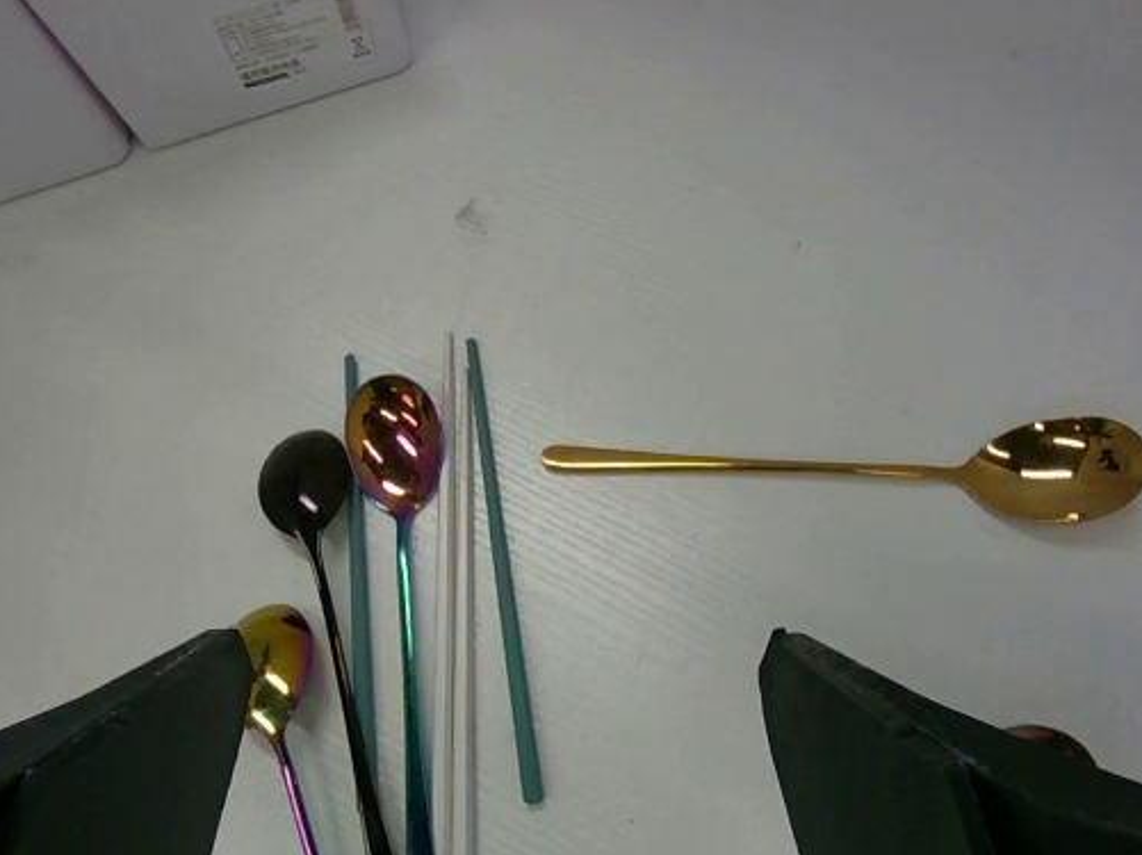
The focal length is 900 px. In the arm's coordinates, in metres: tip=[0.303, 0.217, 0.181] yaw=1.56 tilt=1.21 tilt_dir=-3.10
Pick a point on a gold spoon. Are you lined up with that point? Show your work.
Gold spoon: pixel (849, 463)
Spot straight below the gripper: (587, 757)
Offset right in the picture ≈ 0.102 m
Offset up in the picture ≈ 0.103 m
Picture right, in the arm's axes = (cos(yaw), sin(yaw)) = (cos(1.56), sin(1.56)) = (0.011, 1.000)
Picture up, in the arm's axes = (-sin(yaw), cos(yaw)) = (-1.000, 0.011)
Move = offset right * picture right + offset up * picture up = 0.102 * (0.011, 1.000) + 0.103 * (-1.000, 0.011) = (-0.102, 0.103) m
Target = tip + move = (0.303, 0.217) + (-0.102, 0.103) = (0.201, 0.320) m
Length of the move = sqrt((-0.102)^2 + 0.103^2) = 0.145 m
Lined up (within 0.02 m)? 0.145 >= 0.02, so no
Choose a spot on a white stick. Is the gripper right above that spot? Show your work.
White stick: pixel (463, 737)
Spot straight below the gripper: (587, 757)
Offset right in the picture ≈ -0.043 m
Offset up in the picture ≈ 0.008 m
Picture right, in the arm's axes = (cos(yaw), sin(yaw)) = (cos(1.56), sin(1.56)) = (0.011, 1.000)
Picture up, in the arm's axes = (-sin(yaw), cos(yaw)) = (-1.000, 0.011)
Move = offset right * picture right + offset up * picture up = -0.043 * (0.011, 1.000) + 0.008 * (-1.000, 0.011) = (-0.008, -0.043) m
Target = tip + move = (0.303, 0.217) + (-0.008, -0.043) = (0.295, 0.174) m
Length of the move = sqrt((-0.008)^2 + (-0.043)^2) = 0.044 m
Lined up (within 0.02 m)? 0.044 >= 0.02, so no
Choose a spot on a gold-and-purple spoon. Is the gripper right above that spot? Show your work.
Gold-and-purple spoon: pixel (279, 653)
Spot straight below the gripper: (587, 757)
Offset right in the picture ≈ -0.109 m
Offset up in the picture ≈ 0.038 m
Picture right, in the arm's axes = (cos(yaw), sin(yaw)) = (cos(1.56), sin(1.56)) = (0.011, 1.000)
Picture up, in the arm's axes = (-sin(yaw), cos(yaw)) = (-1.000, 0.011)
Move = offset right * picture right + offset up * picture up = -0.109 * (0.011, 1.000) + 0.038 * (-1.000, 0.011) = (-0.039, -0.109) m
Target = tip + move = (0.303, 0.217) + (-0.039, -0.109) = (0.264, 0.108) m
Length of the move = sqrt((-0.039)^2 + (-0.109)^2) = 0.116 m
Lined up (within 0.02 m)? 0.116 >= 0.02, so no
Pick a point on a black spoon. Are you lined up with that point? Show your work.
Black spoon: pixel (306, 475)
Spot straight below the gripper: (587, 757)
Offset right in the picture ≈ -0.105 m
Offset up in the picture ≈ 0.109 m
Picture right, in the arm's axes = (cos(yaw), sin(yaw)) = (cos(1.56), sin(1.56)) = (0.011, 1.000)
Picture up, in the arm's axes = (-sin(yaw), cos(yaw)) = (-1.000, 0.011)
Move = offset right * picture right + offset up * picture up = -0.105 * (0.011, 1.000) + 0.109 * (-1.000, 0.011) = (-0.110, -0.104) m
Target = tip + move = (0.303, 0.217) + (-0.110, -0.104) = (0.193, 0.113) m
Length of the move = sqrt((-0.110)^2 + (-0.104)^2) = 0.151 m
Lined up (within 0.02 m)? 0.151 >= 0.02, so no
